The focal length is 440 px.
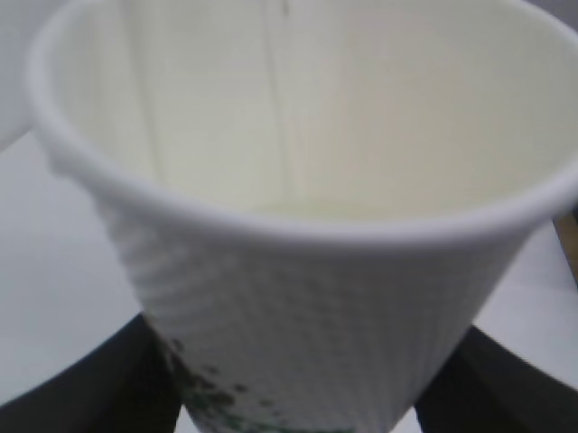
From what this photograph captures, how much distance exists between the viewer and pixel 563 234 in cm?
38.1

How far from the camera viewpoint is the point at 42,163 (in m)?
0.487

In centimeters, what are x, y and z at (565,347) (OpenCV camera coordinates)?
(18.4, 9.7, 29.8)

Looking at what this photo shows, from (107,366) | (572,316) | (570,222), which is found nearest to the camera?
(107,366)

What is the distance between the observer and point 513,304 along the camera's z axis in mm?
327

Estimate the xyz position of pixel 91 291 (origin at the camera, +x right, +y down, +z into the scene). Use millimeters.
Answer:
(-150, 68, 340)

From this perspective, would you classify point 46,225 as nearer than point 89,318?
No

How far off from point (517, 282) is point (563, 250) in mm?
60

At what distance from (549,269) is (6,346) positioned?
0.402 metres

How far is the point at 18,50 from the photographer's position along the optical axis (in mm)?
551

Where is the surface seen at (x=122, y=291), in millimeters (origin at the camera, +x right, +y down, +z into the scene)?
(-127, 68, 339)

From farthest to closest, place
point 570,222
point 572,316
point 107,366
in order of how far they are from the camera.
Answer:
point 570,222 > point 572,316 > point 107,366

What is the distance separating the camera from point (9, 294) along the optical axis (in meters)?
0.340

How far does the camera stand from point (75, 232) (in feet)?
1.297

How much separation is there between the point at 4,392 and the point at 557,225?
17.25 inches

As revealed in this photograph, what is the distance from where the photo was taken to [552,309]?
323mm

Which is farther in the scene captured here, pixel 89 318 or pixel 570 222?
pixel 570 222

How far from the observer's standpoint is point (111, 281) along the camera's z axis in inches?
13.69

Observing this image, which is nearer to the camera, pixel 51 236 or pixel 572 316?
pixel 572 316

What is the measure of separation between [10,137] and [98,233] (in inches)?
9.33

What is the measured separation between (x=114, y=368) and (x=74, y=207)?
0.388 metres

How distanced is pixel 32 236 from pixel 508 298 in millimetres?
394

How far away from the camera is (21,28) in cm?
53.9
